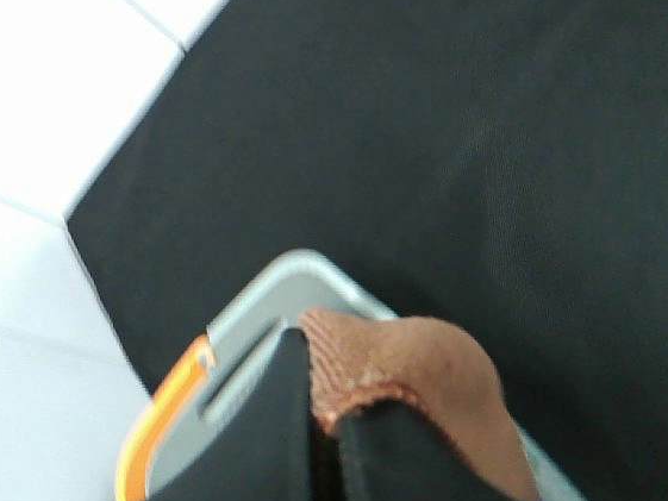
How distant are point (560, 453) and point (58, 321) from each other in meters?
0.651

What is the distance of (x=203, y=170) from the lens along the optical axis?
0.855 m

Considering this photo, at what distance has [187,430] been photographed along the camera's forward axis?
54.1cm

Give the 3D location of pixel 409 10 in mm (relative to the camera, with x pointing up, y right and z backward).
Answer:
(301, 94, -725)

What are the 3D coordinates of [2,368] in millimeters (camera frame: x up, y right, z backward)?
(-137, -385, -687)

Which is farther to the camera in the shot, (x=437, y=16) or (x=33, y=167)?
(x=33, y=167)

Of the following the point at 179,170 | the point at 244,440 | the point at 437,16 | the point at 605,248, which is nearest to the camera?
the point at 244,440

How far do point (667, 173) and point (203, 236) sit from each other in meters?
0.555

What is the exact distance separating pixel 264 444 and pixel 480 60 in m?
0.637

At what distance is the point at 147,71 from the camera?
1.044 metres

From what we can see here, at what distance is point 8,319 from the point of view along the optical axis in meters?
0.760

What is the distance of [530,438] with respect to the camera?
19.98 inches

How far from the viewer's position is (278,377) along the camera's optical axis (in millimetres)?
96

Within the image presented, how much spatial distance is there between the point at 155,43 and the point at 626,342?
2.986ft

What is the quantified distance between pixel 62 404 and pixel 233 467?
710mm

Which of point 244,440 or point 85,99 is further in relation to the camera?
point 85,99

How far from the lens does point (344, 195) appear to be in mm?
694

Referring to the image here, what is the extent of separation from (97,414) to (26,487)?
0.137 metres

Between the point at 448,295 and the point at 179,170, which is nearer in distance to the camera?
the point at 448,295

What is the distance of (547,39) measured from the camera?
0.607 m

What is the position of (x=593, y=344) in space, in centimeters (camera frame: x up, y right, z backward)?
(-7.7, 21.5, -50.6)

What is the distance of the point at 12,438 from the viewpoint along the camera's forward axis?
2.020 feet

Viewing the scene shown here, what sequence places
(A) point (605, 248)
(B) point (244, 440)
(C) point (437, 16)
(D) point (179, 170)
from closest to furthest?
(B) point (244, 440) → (A) point (605, 248) → (C) point (437, 16) → (D) point (179, 170)
